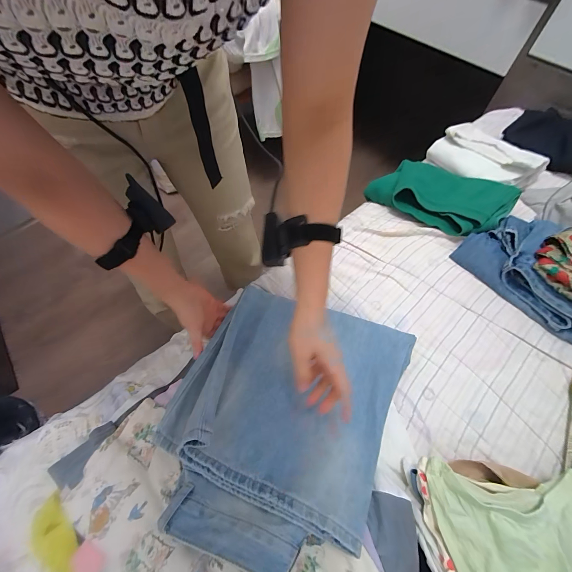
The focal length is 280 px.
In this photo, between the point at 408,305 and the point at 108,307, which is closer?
the point at 408,305

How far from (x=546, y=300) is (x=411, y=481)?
0.430m

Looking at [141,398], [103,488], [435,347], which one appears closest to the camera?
[103,488]

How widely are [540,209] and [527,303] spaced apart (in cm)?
27.9

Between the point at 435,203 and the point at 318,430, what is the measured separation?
0.589 meters

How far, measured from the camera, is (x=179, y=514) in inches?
11.86

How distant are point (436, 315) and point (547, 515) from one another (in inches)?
12.45

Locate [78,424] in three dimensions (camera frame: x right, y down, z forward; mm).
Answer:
(-343, 230, 433)

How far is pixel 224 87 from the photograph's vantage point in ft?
1.559

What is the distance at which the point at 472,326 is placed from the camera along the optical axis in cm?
55.0

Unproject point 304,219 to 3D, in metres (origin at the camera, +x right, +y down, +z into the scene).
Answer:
(0.021, -0.076, 0.337)

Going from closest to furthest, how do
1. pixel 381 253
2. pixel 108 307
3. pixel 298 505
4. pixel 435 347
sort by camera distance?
pixel 298 505, pixel 435 347, pixel 381 253, pixel 108 307

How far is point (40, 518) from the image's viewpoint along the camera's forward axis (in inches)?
13.89

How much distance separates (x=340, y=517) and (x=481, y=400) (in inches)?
12.80

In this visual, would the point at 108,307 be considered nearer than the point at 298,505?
No

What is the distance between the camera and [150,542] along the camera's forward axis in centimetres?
31.8

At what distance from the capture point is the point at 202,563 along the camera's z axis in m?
0.316

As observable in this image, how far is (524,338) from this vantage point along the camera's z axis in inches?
21.27

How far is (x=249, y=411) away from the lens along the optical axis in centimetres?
39.3

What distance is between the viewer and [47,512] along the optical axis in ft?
1.162

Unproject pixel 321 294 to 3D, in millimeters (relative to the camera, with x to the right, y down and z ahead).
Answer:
(42, 13, 340)

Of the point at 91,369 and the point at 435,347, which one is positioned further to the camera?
the point at 91,369

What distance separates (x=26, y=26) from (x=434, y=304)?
642 mm
